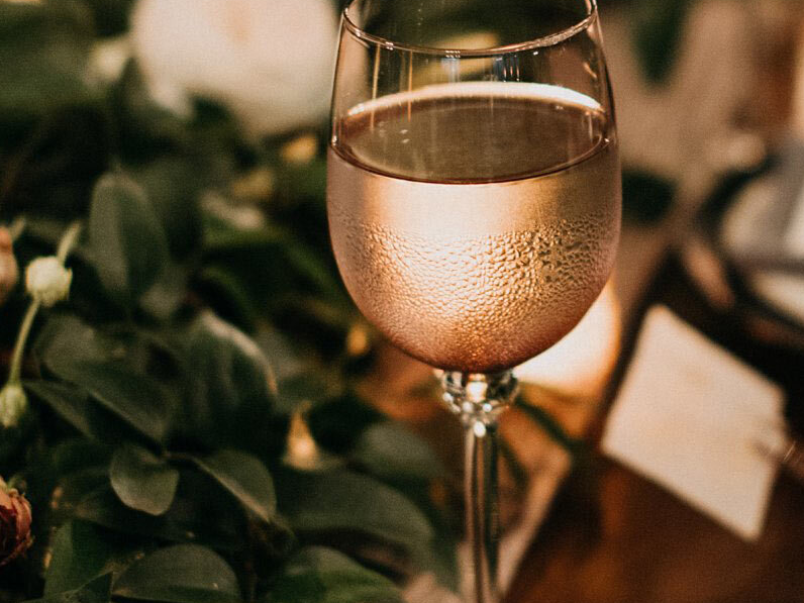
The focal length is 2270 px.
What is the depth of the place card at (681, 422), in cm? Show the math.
Edge pixels: (653, 307), (754, 539)
Physical span: about 10.8 cm
Span in pixels = sqrt((754 - 653)^2 + (539 - 307)^2) = 253 px
Depth = focal length * physical span / span in pixels = 2270 * 10.8 / 253 = 96.9 cm
